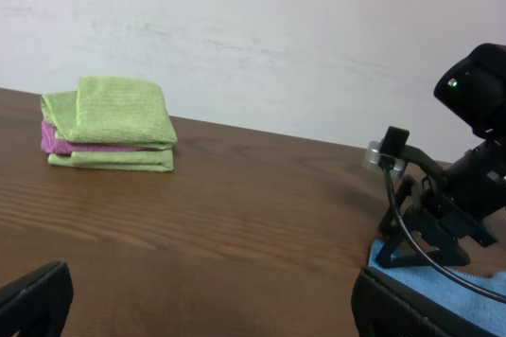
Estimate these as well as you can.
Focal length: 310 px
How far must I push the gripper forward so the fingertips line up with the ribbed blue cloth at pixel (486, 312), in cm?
About 15.0 cm.

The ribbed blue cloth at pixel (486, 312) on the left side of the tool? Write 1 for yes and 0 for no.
0

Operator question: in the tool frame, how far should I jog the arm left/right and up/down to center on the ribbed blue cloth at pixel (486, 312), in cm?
Right: 28.8 cm; down: 20.0 cm.

